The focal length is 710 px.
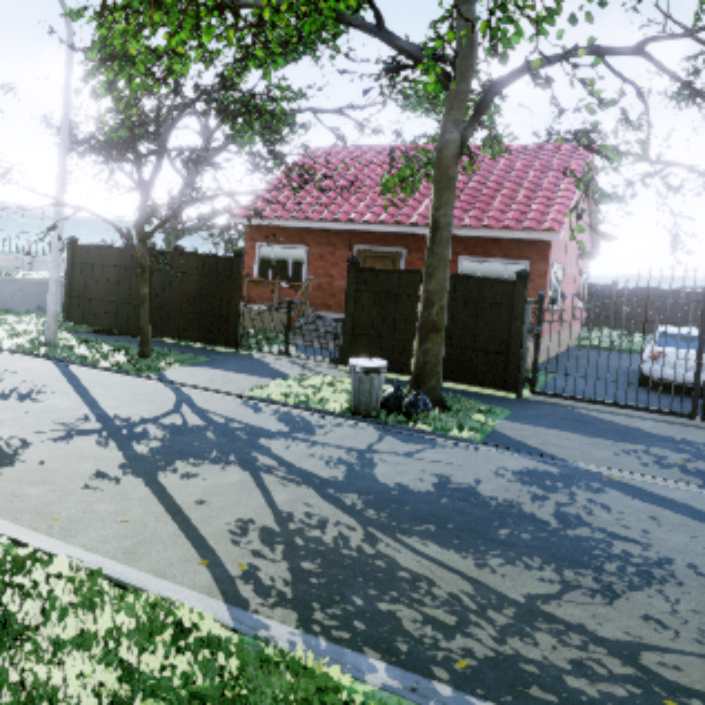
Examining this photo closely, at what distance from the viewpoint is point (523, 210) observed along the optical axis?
68.8 feet

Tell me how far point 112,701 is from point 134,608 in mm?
1143

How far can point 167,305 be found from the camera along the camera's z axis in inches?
746

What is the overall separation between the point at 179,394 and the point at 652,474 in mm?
7728

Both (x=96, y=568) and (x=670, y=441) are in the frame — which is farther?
(x=670, y=441)

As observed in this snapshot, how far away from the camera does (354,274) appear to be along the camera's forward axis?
16.7 meters

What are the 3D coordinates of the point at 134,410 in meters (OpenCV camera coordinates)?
(-3.58, 0.91, 11.32)

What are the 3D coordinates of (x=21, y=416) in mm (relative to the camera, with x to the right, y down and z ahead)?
(-4936, 941, 10118)

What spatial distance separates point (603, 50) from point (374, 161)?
1194 cm

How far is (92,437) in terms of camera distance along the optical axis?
952cm

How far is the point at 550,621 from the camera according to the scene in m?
6.00

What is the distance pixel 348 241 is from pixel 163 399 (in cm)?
1173

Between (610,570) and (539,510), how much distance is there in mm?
1554

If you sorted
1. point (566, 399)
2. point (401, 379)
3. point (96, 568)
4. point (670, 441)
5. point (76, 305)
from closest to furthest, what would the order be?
point (96, 568)
point (670, 441)
point (566, 399)
point (401, 379)
point (76, 305)

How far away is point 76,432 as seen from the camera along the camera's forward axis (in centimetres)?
965

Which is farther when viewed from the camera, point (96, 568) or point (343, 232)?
point (343, 232)

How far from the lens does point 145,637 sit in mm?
4780

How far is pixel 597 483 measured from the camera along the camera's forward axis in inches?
399

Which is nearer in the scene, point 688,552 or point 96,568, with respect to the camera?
point 96,568

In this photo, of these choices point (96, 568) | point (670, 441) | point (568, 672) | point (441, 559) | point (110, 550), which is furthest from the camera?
point (670, 441)

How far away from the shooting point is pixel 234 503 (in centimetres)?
768

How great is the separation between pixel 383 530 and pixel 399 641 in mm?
2090

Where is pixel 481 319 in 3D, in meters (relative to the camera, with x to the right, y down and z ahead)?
(2.66, -0.79, 15.73)
